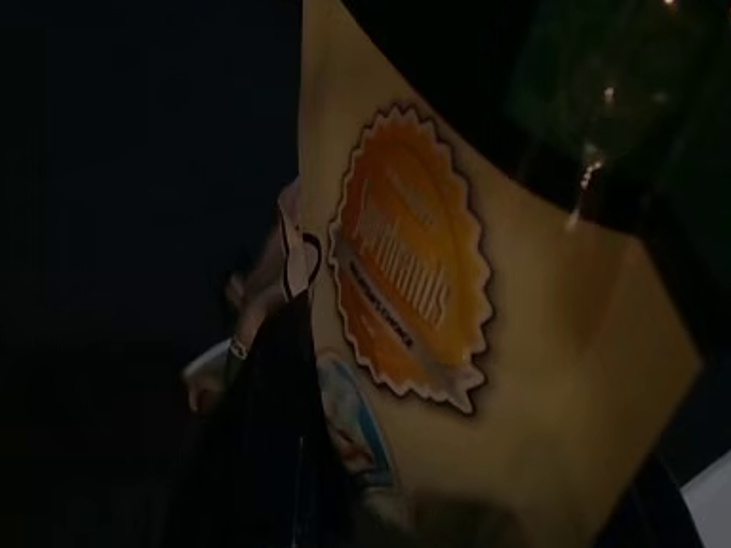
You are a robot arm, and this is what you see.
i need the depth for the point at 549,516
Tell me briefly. Its depth is about 6.2 centimeters.
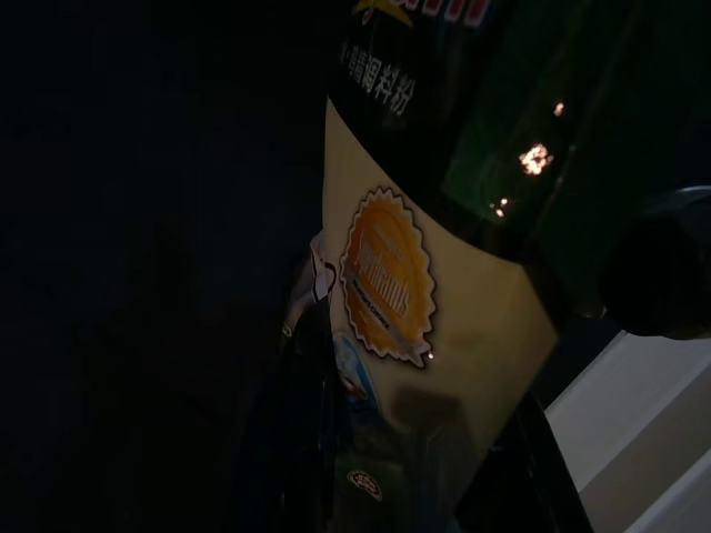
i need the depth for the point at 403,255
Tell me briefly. Its depth is about 6.1 centimeters.
